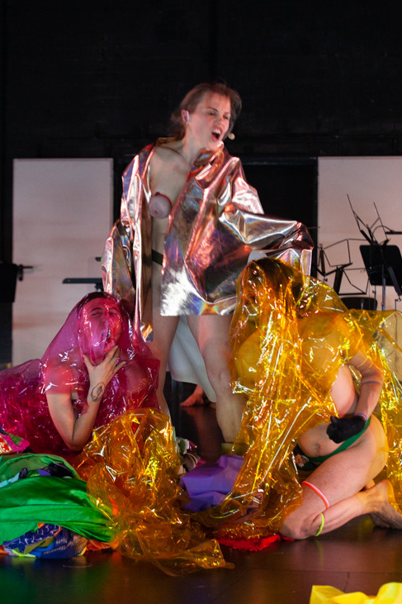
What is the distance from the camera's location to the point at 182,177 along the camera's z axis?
3.12 m

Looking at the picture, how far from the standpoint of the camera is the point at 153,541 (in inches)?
86.2

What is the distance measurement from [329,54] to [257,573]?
21.1 ft

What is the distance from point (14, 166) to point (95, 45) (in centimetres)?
133

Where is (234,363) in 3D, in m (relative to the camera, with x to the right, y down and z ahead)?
(0.09, 0.17, 2.50)

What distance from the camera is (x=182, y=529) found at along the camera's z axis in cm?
225

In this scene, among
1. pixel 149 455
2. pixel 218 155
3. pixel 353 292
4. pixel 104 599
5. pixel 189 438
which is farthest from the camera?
pixel 353 292

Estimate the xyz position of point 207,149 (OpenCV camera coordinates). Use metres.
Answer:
(0.02, -0.53, 3.09)

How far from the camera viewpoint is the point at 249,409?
2381 mm

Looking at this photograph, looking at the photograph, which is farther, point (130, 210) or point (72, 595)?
point (130, 210)

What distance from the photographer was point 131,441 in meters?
2.40

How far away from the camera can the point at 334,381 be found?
7.90ft

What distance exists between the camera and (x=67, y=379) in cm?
258

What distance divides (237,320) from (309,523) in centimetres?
60

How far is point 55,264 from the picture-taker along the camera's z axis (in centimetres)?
780

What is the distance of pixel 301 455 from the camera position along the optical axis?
2.58 m

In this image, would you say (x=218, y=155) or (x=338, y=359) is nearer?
(x=338, y=359)

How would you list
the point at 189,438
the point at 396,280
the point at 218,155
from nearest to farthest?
1. the point at 218,155
2. the point at 189,438
3. the point at 396,280

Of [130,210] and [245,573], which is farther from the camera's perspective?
[130,210]

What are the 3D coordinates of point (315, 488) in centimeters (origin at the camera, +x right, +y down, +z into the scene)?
(30, 50, 237)

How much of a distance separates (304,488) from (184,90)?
6077mm

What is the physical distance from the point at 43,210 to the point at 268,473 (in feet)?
19.2

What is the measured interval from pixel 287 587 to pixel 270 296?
2.70 feet
